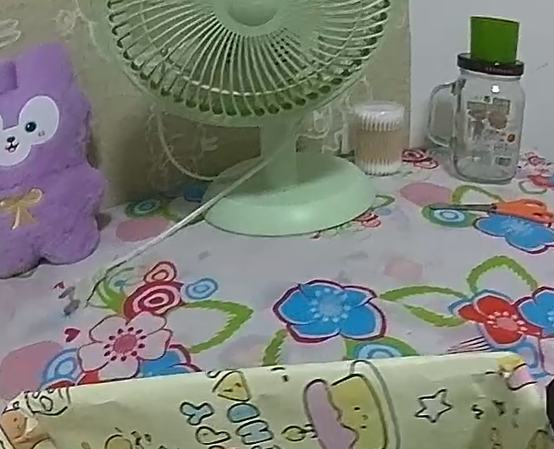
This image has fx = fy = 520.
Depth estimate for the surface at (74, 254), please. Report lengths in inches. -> The surface at (74, 254) sits about 18.6 in away.
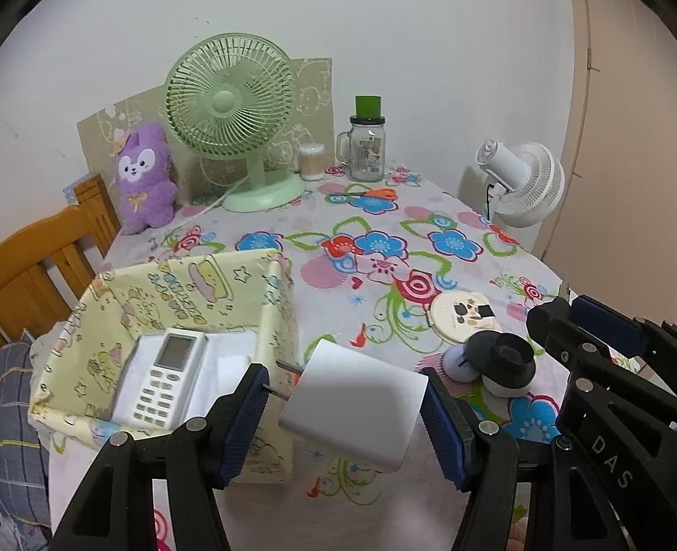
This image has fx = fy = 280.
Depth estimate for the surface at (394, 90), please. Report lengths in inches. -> The surface at (394, 90) sits about 23.6 in away.
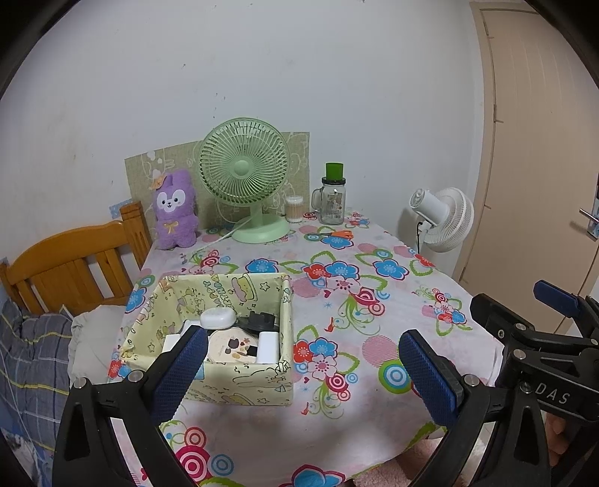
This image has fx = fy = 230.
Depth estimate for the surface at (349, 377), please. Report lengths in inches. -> The surface at (349, 377) sits about 10.9 in away.
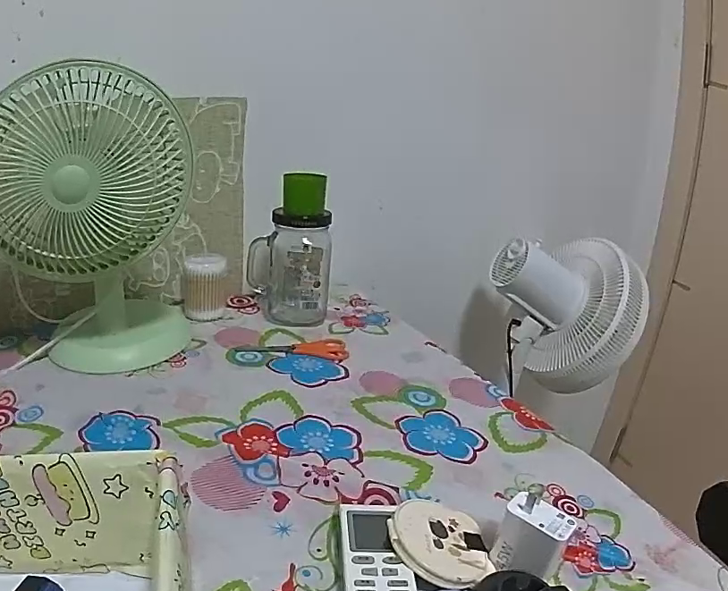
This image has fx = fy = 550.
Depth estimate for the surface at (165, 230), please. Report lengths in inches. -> The surface at (165, 230) sits about 19.7 in away.
